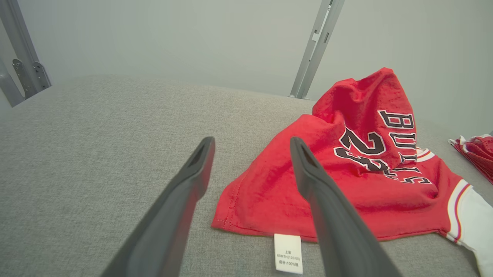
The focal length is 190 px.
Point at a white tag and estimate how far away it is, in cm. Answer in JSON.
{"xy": [286, 241], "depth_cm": 17.7}
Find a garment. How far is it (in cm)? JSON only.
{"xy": [404, 191], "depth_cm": 22.3}
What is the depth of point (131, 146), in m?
0.237
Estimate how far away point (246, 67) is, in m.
0.722
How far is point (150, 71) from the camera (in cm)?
70.0
